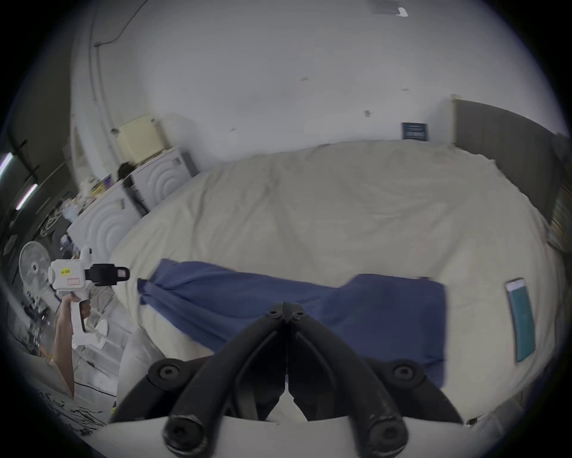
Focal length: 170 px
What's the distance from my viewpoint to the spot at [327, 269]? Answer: 0.292 m
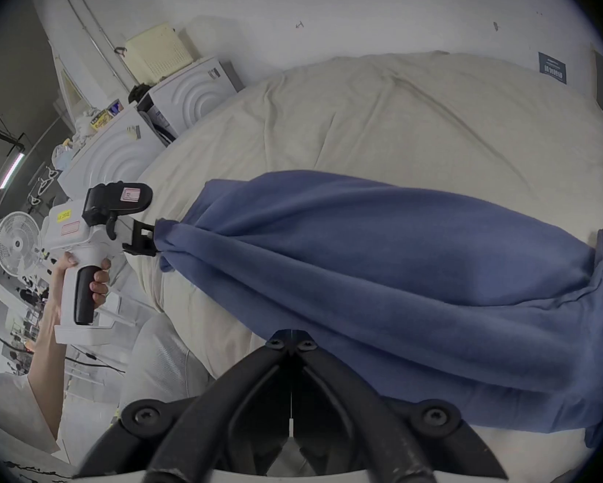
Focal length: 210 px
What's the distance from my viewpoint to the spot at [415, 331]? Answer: 0.109 m
